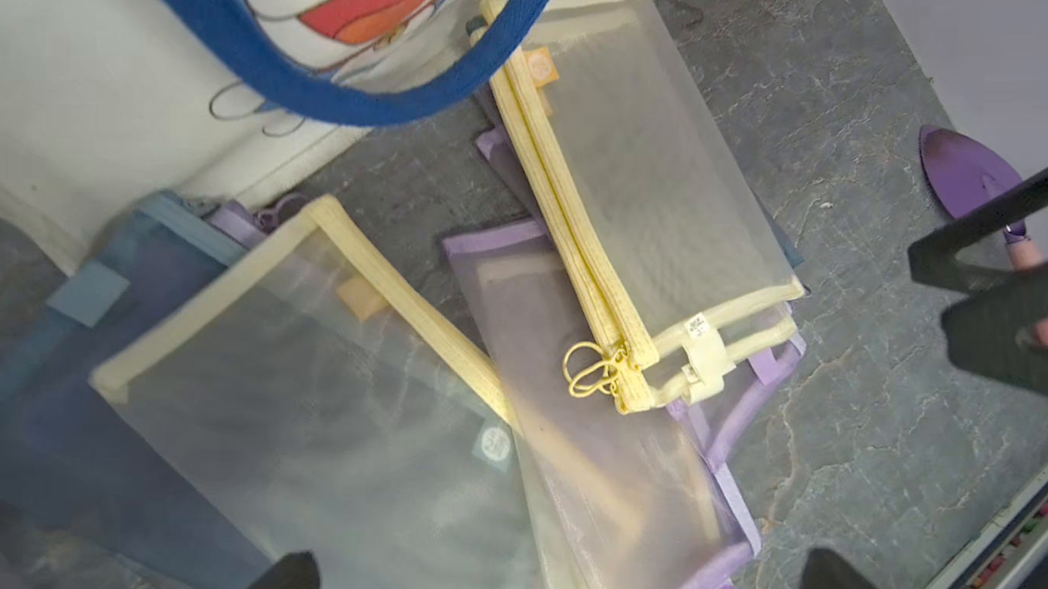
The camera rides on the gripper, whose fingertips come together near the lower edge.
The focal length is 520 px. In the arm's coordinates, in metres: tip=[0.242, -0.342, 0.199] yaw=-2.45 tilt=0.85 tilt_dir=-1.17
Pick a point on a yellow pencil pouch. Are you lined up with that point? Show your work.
Yellow pencil pouch: at (641, 194)
Spot straight below the gripper: (432, 520)
Offset right in the image ≈ 0.104 m
Offset up in the image ≈ 0.163 m
Image right, in the arm's axes = (cos(yaw), sin(yaw)) = (cos(-2.45), sin(-2.45)) = (-0.770, -0.638)
Image up, in the arm's axes = (-sin(yaw), cos(yaw)) = (0.638, -0.770)
Move = offset right × image right + offset up × image up = 0.104 × (-0.770, -0.638) + 0.163 × (0.638, -0.770) = (0.024, -0.192) m
New position = tip + move = (0.242, -0.342) + (0.024, -0.192) = (0.266, -0.534) m
Distance to move = √(0.024² + (-0.192)²) = 0.193 m
Lined up (within 0.02 m)? 0.193 ≥ 0.02, so no
